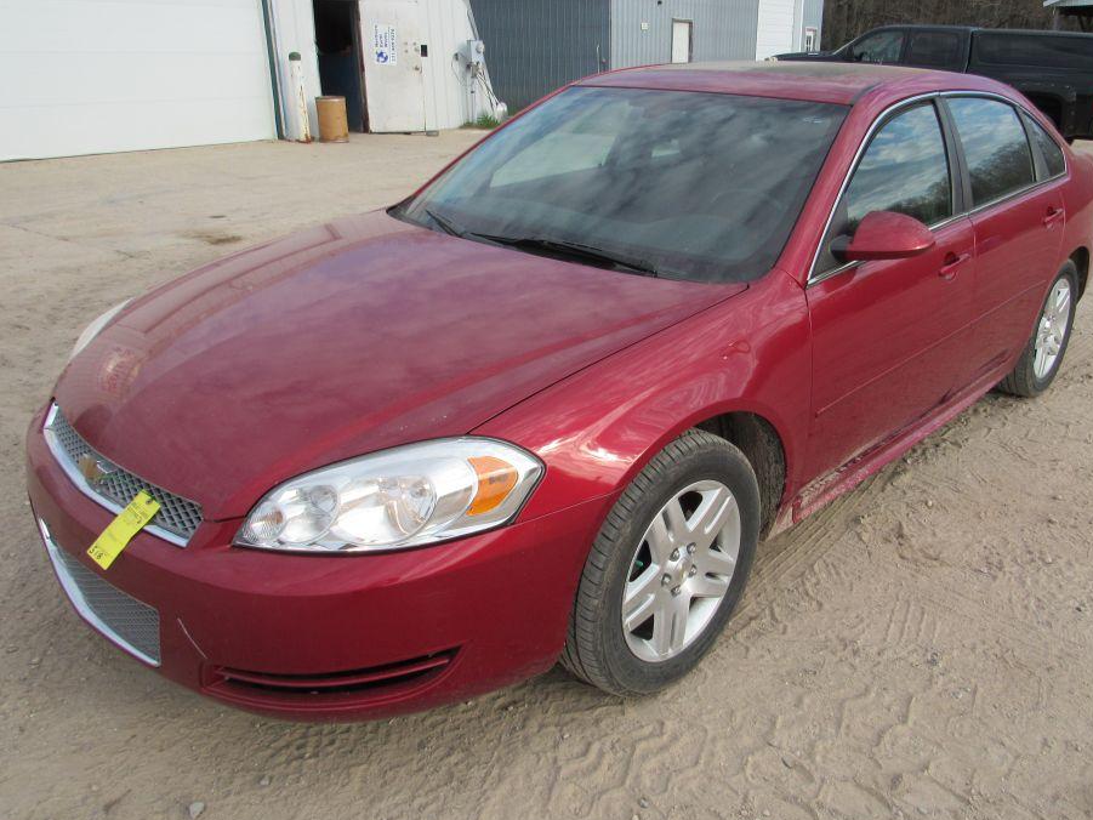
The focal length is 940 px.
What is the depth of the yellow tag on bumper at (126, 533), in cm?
215.2
